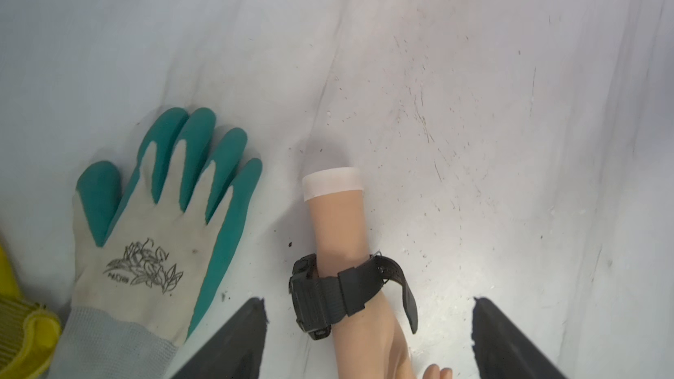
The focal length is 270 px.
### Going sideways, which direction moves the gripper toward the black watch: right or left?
left

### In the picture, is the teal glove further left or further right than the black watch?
left

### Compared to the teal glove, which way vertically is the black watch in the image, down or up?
down

